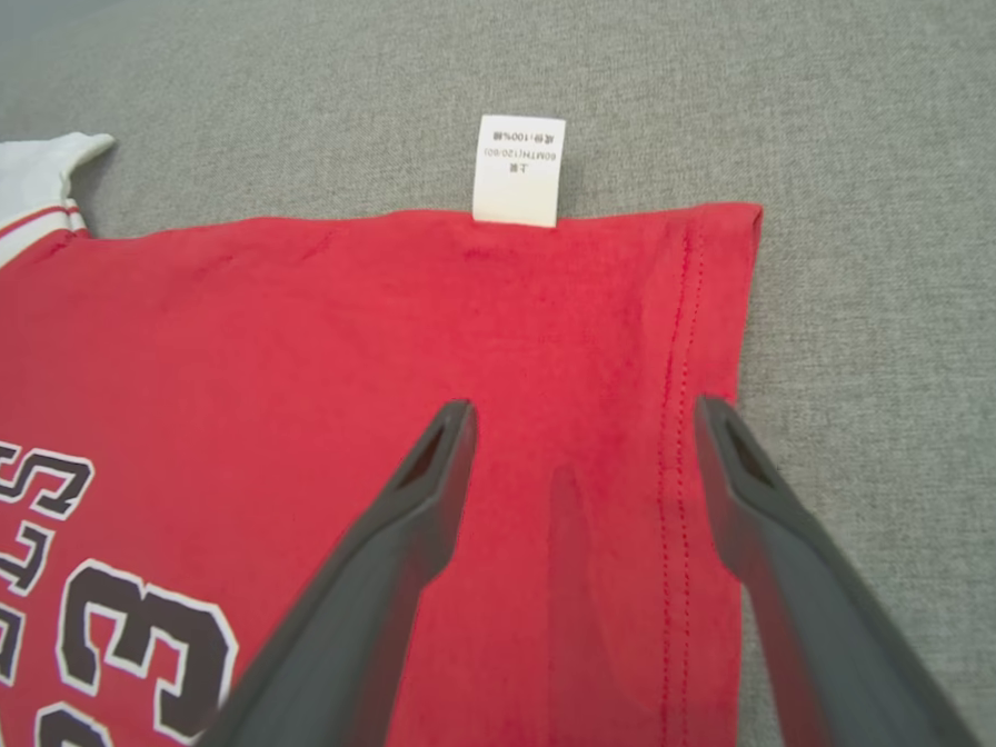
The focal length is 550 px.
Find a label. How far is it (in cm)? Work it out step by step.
Location: (518, 170)
Endpoints: (512, 224), (523, 117)
Span in the image = sqrt((523 - 512)**2 + (224 - 117)**2) = 108 px
Physical span ~ 3.2 cm
Distance = focal length * physical span / span in the image = 550 * 3.2 / 108 = 16.3 cm
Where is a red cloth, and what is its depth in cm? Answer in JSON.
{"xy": [296, 328], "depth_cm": 18.6}
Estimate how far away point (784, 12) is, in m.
0.182
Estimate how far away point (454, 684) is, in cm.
14.6
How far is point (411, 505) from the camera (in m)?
0.080
